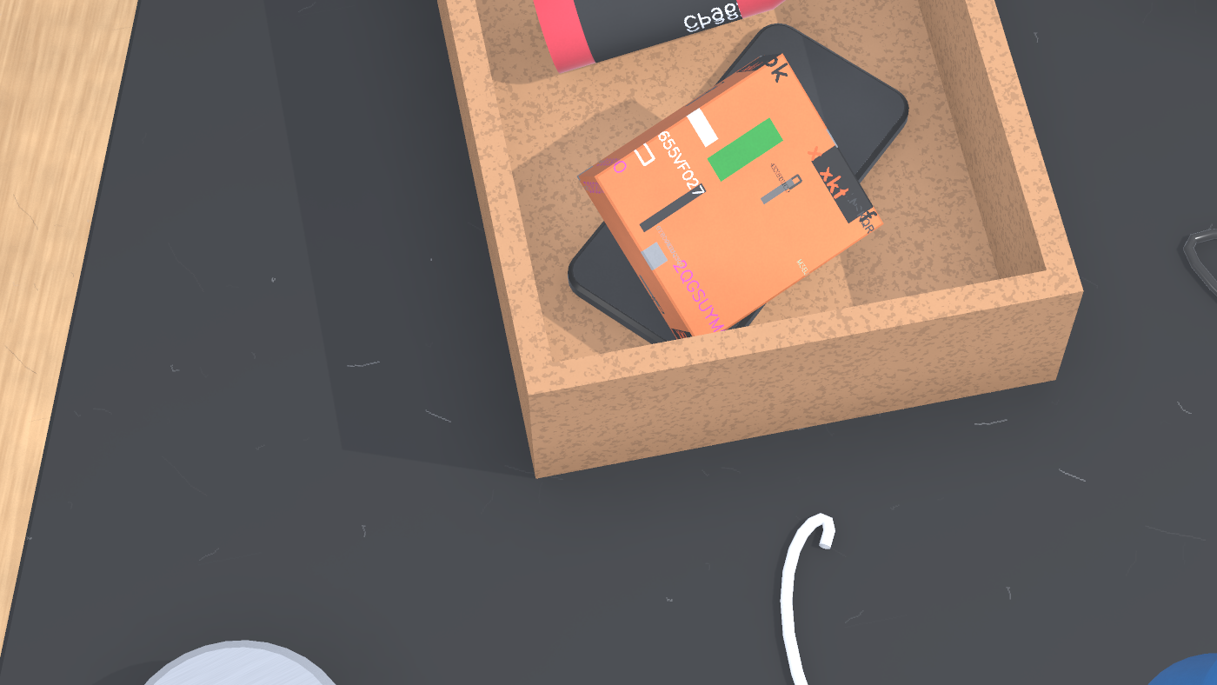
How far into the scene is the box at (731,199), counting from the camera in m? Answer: 1.036 m
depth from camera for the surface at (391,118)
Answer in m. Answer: 1.120 m
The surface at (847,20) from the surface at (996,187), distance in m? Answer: 0.115 m
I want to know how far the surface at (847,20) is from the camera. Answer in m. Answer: 1.134 m
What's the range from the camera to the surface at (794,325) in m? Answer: 0.996 m
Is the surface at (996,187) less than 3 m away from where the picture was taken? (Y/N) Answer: Y
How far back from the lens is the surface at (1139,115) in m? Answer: 1.117 m
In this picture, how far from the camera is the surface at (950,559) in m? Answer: 1.037 m
